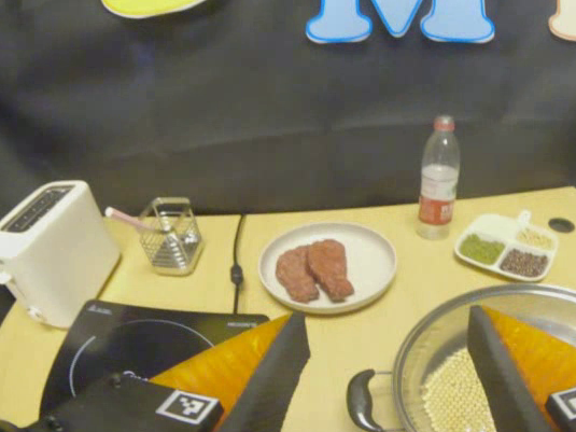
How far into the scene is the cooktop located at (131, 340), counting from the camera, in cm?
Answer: Looking through the camera, the cooktop located at (131, 340) is about 38cm away.
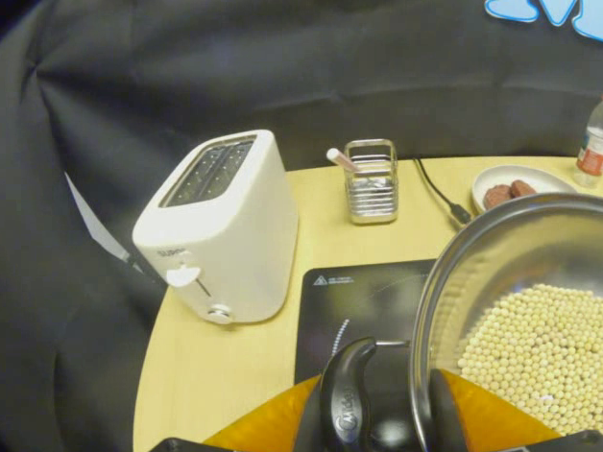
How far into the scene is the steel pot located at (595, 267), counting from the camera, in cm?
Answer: Looking through the camera, the steel pot located at (595, 267) is about 16cm away.
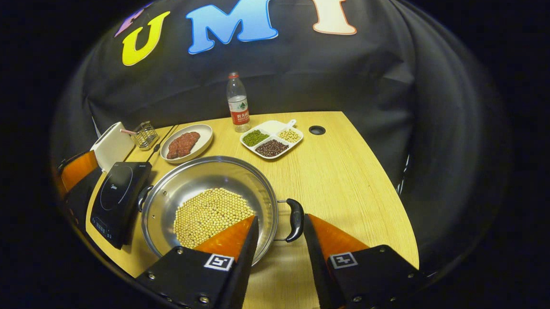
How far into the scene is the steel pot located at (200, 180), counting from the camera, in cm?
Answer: Looking through the camera, the steel pot located at (200, 180) is about 31cm away.
